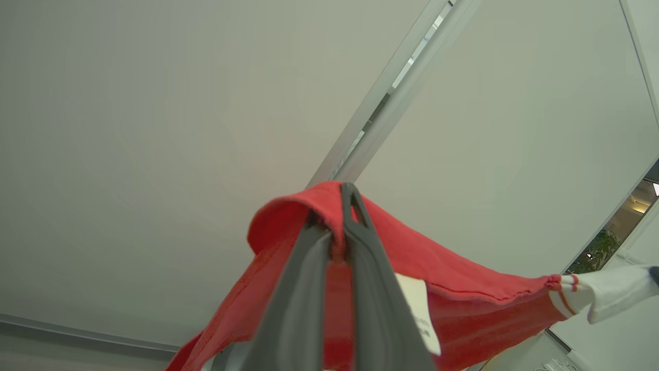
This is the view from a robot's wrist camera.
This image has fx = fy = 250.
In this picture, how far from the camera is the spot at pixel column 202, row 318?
In this image, the depth of the spot at pixel column 202, row 318 is roughly 49.8 cm.
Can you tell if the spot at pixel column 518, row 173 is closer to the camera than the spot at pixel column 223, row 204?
no
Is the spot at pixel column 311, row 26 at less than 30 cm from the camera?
no
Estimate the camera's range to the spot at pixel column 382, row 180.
Looking through the camera, the spot at pixel column 382, row 180 is about 50.6 cm away.
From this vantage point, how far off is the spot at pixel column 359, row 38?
The distance between the lens and the spot at pixel column 359, row 38 is 40.1 cm.
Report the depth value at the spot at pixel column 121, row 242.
The spot at pixel column 121, row 242 has a depth from the camera of 40.2 cm.
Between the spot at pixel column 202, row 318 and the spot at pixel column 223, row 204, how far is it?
distance from the spot at pixel column 223, row 204 to the spot at pixel column 202, row 318 is roughly 25.9 cm
